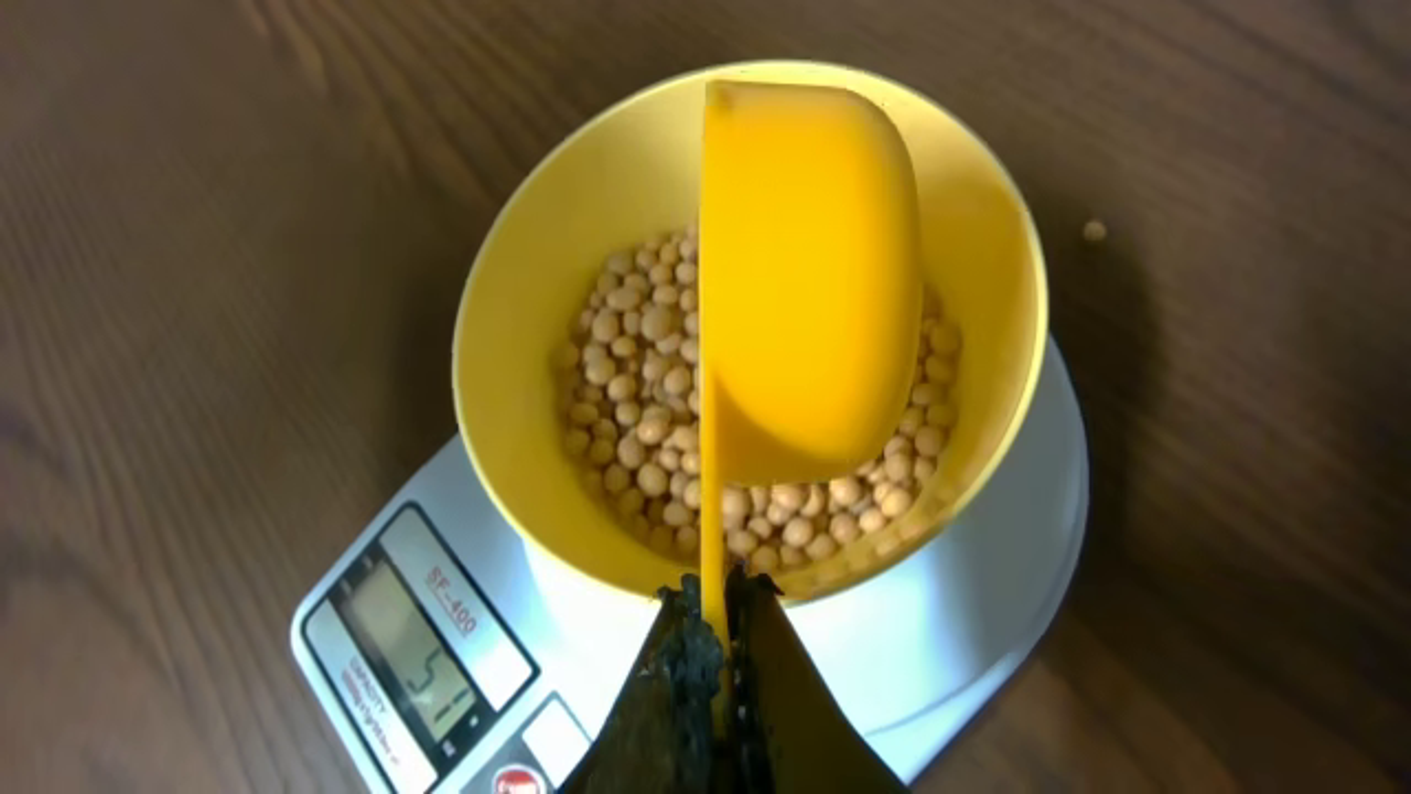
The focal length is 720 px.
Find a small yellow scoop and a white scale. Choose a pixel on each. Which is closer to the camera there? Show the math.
Small yellow scoop: pixel (810, 239), depth ≈ 8.8 cm
White scale: pixel (464, 642), depth ≈ 19.9 cm
Depths: 8.8 < 19.9
Answer: small yellow scoop
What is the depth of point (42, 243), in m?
0.336
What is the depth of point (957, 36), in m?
0.250
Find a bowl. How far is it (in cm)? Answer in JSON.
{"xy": [609, 190], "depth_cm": 17.7}
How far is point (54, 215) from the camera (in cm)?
34.1
